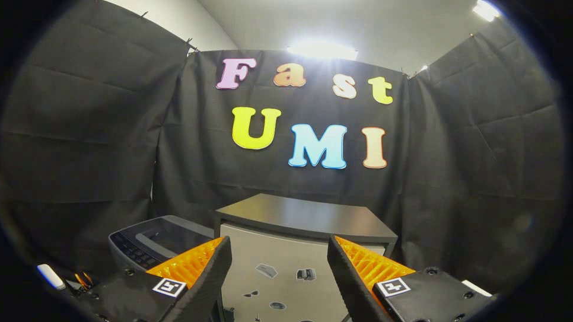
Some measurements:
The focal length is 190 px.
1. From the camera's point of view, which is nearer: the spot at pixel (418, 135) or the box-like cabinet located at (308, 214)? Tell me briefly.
The closer one is the box-like cabinet located at (308, 214).
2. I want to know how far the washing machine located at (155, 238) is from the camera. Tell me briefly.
That's 20.4 inches.
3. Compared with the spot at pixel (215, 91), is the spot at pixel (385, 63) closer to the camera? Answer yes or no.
no
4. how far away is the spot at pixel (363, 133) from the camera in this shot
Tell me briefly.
Estimated at 46.6 inches.
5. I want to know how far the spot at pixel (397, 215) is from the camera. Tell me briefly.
Somewhere near 43.4 inches.
